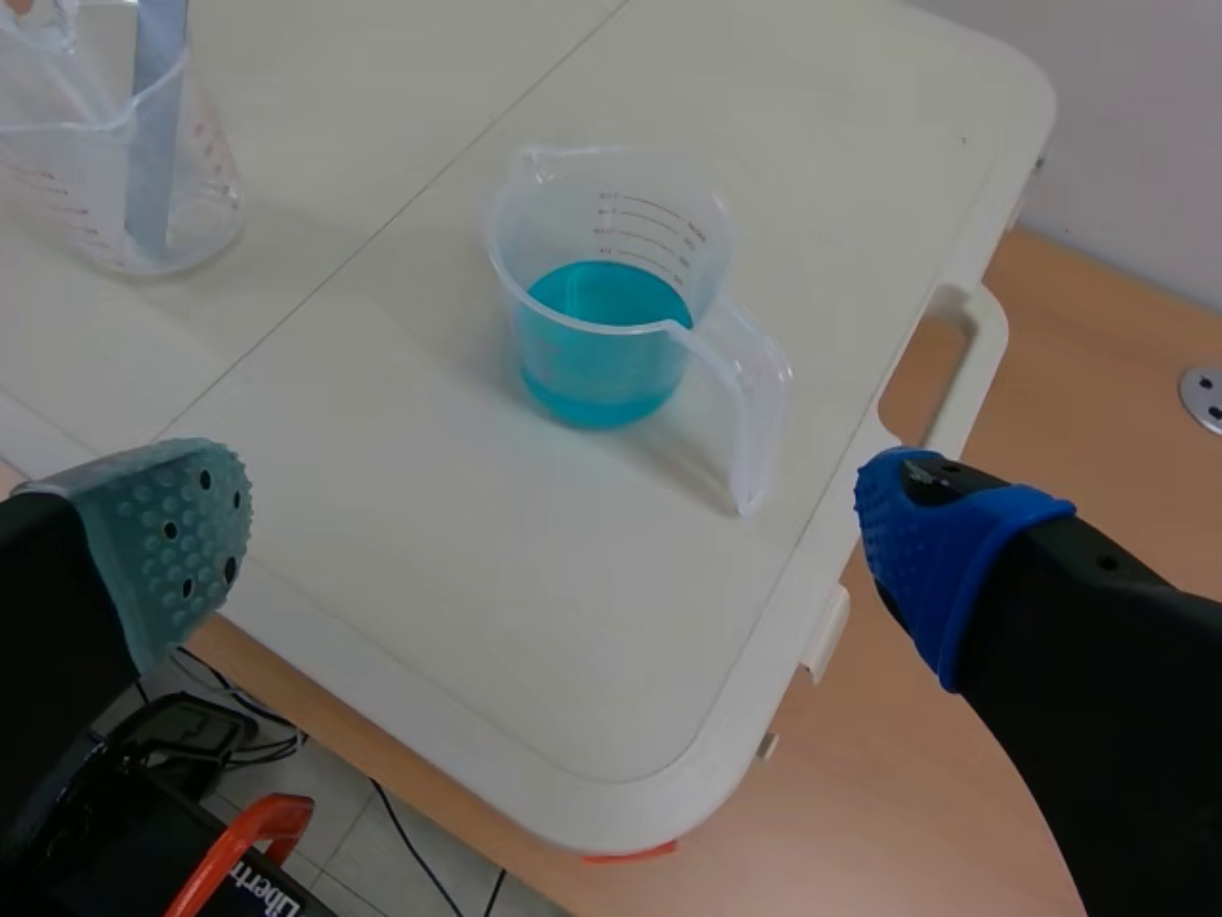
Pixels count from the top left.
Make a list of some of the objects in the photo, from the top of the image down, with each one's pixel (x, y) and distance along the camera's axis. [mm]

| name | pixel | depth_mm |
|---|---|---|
| clear plastic measuring cup | [109, 134] | 276 |
| clear plastic measuring cup | [610, 264] | 342 |
| blue liquid | [583, 379] | 298 |

